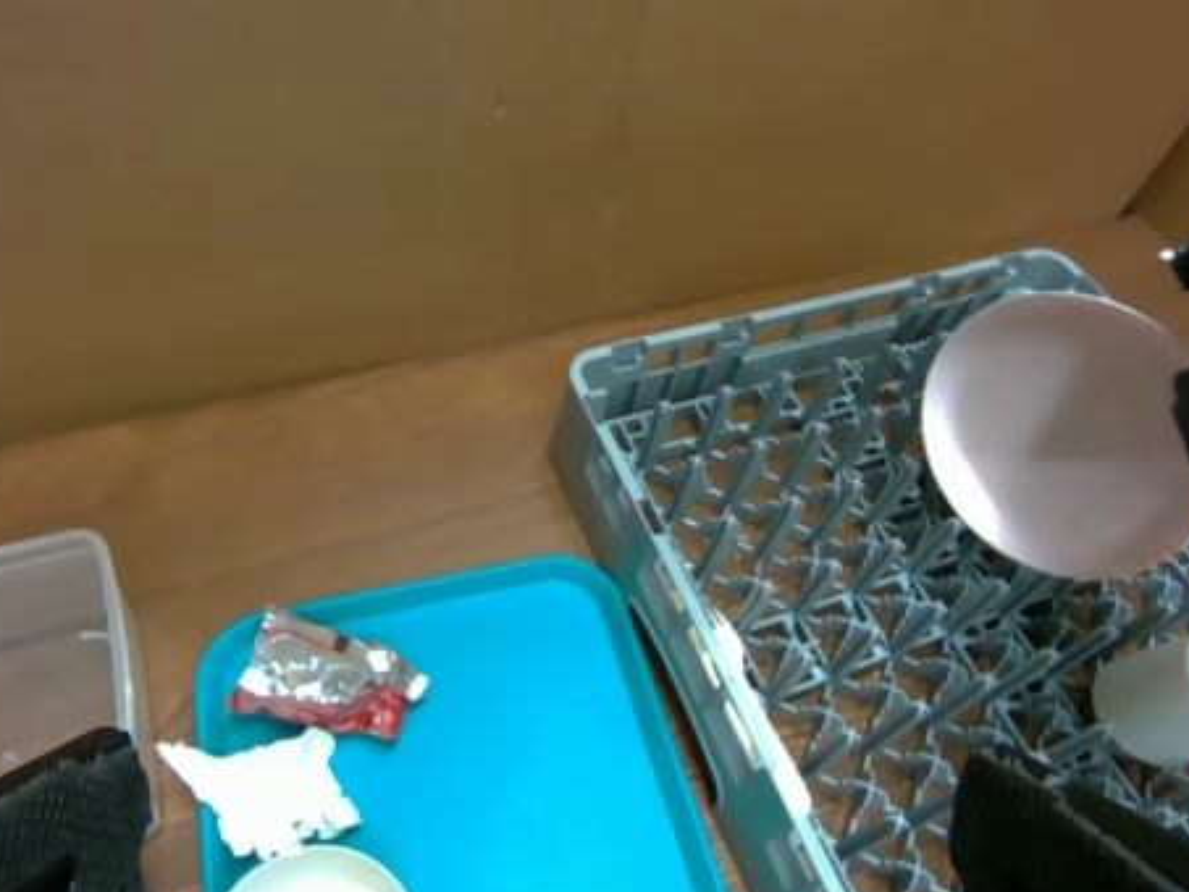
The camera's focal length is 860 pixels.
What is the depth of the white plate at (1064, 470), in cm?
58.0
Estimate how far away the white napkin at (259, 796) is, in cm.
50.6
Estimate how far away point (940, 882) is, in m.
0.542
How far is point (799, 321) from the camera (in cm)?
71.3
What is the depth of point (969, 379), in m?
0.620
